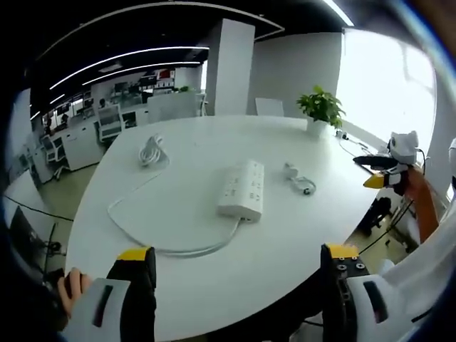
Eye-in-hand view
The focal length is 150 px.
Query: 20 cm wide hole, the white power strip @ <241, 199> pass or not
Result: yes
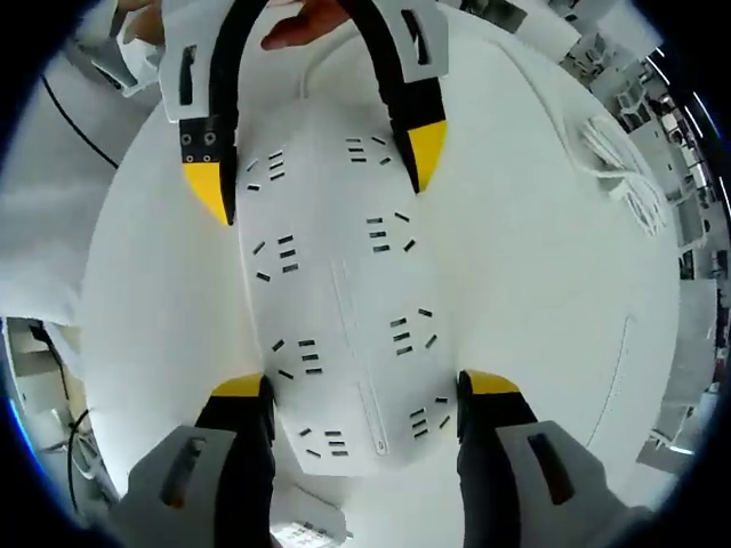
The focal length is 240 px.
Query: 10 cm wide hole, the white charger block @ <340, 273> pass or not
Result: yes
